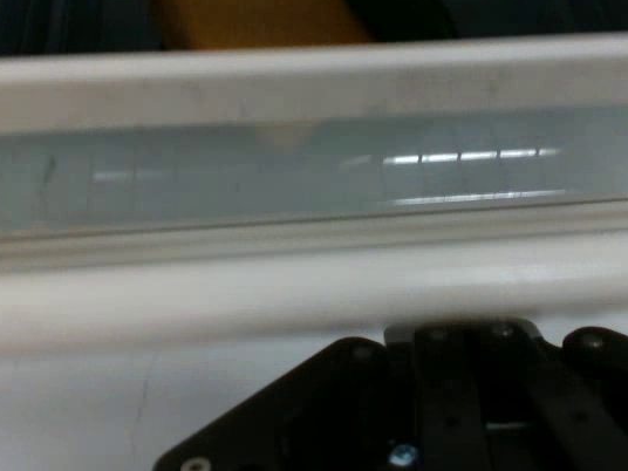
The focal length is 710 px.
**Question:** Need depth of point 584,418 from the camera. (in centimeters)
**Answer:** Roughly 10.8 centimeters

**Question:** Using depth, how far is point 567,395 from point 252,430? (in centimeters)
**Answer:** Roughly 5.1 centimeters

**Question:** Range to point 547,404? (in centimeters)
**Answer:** Roughly 11.2 centimeters

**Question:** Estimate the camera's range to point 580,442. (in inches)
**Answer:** Roughly 4.0 inches

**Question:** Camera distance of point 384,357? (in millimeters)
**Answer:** Roughly 138 millimeters

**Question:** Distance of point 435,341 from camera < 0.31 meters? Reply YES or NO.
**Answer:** YES

